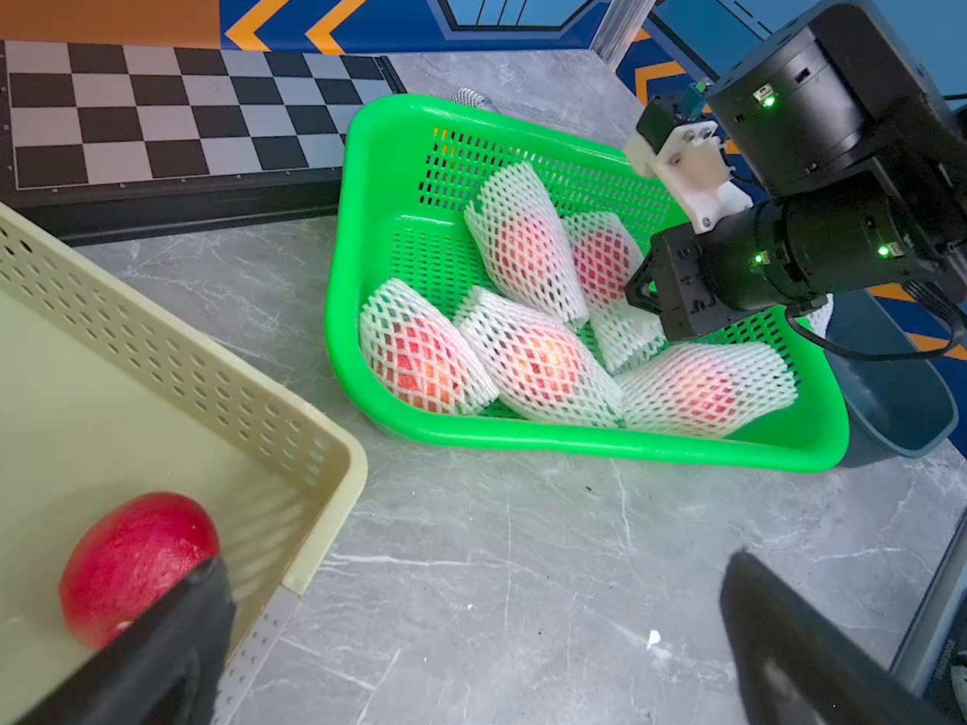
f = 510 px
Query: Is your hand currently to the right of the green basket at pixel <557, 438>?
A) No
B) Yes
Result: A) No
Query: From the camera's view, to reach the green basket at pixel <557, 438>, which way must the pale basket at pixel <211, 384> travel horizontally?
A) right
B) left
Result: A) right
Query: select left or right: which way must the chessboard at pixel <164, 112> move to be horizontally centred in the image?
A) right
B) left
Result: A) right
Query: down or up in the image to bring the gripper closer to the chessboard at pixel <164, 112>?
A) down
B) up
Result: B) up
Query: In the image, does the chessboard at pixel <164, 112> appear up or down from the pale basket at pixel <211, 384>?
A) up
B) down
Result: A) up
